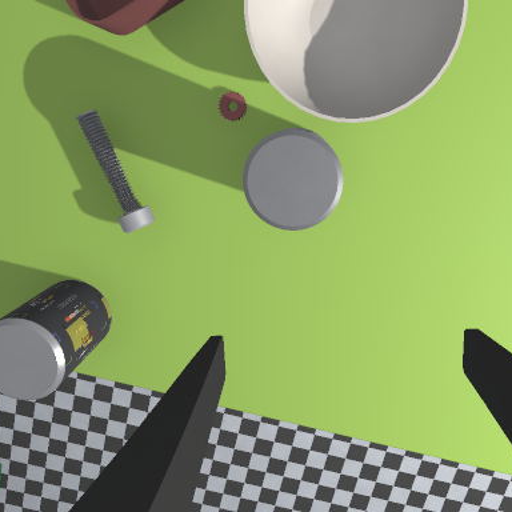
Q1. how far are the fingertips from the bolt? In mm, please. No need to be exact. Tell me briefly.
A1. Straight-line range from the fingertips to the bolt: 387 millimetres.

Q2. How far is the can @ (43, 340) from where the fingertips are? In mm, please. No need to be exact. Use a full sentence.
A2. From the end effector fingertips to the can @ (43, 340) it is 354 millimetres.

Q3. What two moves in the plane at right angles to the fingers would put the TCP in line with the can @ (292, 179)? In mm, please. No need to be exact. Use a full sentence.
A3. The sideways and vertical offset from the gripper's axis to the can @ (292, 179) is 15 millimetres to the left and 19 millimetres up.

